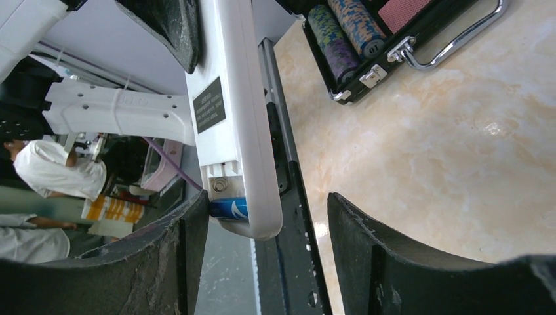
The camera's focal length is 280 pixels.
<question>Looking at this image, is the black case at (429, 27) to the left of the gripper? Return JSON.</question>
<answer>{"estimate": false}</answer>
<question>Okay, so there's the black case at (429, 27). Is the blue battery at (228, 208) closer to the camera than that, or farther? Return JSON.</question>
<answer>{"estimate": "closer"}</answer>
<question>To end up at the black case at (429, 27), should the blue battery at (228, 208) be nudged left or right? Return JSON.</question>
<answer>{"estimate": "right"}</answer>
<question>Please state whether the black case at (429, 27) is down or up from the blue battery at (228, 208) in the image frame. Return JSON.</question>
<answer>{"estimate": "up"}</answer>
